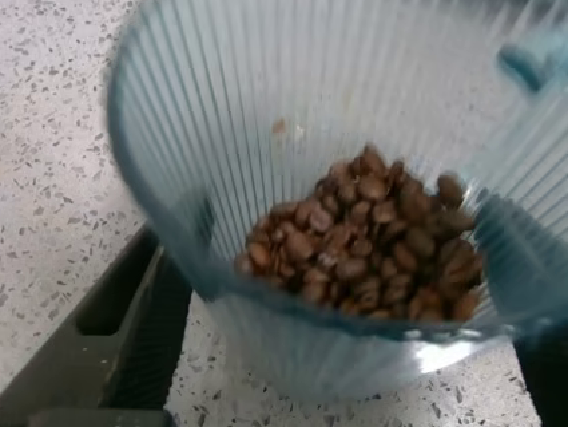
Prompt: Is point (218, 358) more than 3in from where the picture was taken?
[1] No [2] Yes
Response: [2] Yes

Prompt: Judging from the image, how far is point (0, 408) from point (8, 246)?
[1] 2.4in [2] 4.9in [3] 1.7in [4] 3.5in
Response: [2] 4.9in

Prompt: How far is point (54, 31) from where the picture was taken?
[1] 8.6in [2] 5.9in
Response: [1] 8.6in

Prompt: Camera distance of point (504, 391)?
[1] 5.8in [2] 2.7in
Response: [1] 5.8in

Prompt: what depth is point (477, 383) at
[1] 3.2in [2] 19.3in [3] 10.6in [4] 5.9in
Response: [4] 5.9in

Prompt: Of point (0, 408) and point (513, 382), which sits deeper in the scene?
[1] point (513, 382) [2] point (0, 408)
Response: [1] point (513, 382)

Prompt: How far back from the lens is point (8, 246)?
[1] 22.1in [2] 6.7in [3] 12.2in
Response: [2] 6.7in

